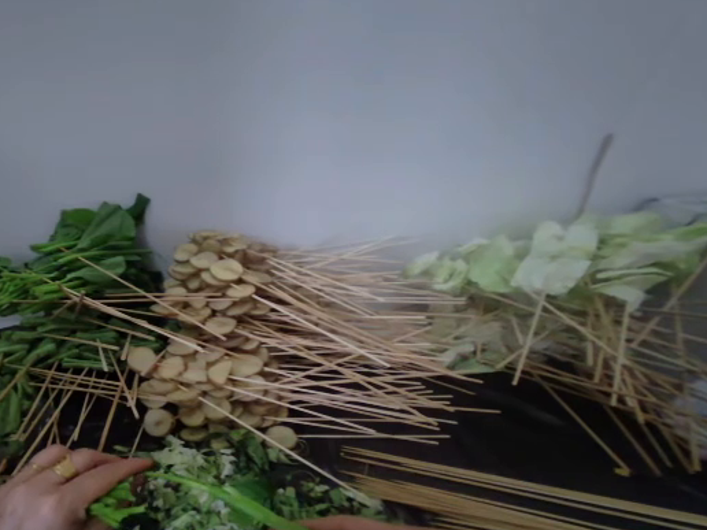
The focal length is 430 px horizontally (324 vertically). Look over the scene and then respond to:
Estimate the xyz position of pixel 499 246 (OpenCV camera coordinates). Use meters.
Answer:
(0.138, -0.016, 0.547)

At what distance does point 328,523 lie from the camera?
22.1 cm

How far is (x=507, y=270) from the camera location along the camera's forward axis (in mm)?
532

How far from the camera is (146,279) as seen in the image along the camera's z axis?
1.758ft

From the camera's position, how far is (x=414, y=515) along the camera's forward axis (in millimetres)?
323

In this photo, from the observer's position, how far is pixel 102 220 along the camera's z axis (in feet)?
1.571

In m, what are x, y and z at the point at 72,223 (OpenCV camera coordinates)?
(-0.321, -0.080, 0.469)

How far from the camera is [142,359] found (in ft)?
1.189

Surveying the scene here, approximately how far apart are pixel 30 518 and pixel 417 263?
497mm

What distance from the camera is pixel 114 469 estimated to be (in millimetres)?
202

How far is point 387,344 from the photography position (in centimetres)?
42.0

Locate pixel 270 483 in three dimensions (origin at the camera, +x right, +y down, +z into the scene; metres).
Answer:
(-0.056, 0.237, 0.319)

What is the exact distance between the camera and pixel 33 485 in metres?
0.161
